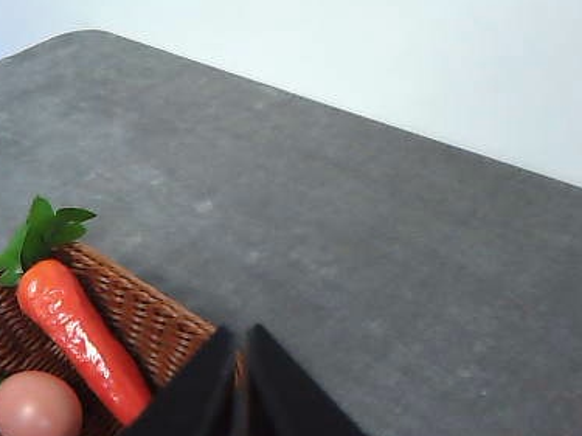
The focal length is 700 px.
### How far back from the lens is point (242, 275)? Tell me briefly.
Somewhere near 54.8 centimetres.

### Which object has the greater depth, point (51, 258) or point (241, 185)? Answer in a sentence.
Point (241, 185) is more distant.

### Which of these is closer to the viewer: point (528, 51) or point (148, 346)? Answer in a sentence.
Point (148, 346) is nearer.

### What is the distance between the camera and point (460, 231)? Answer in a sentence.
I'd say 58.0 centimetres.

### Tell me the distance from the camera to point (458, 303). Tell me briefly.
Approximately 51.7 centimetres.

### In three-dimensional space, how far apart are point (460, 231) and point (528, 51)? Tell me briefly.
Estimated: 16.0 centimetres.

